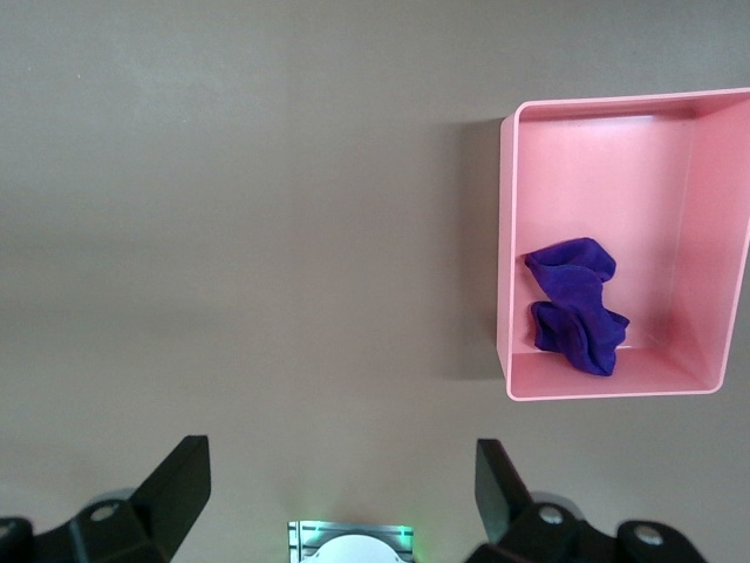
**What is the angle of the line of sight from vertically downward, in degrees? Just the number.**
18

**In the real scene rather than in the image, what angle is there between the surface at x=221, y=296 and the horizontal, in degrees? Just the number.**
0

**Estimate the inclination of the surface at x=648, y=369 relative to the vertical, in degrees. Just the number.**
3

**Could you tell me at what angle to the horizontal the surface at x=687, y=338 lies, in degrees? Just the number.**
86

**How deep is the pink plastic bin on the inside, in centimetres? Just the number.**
9.7

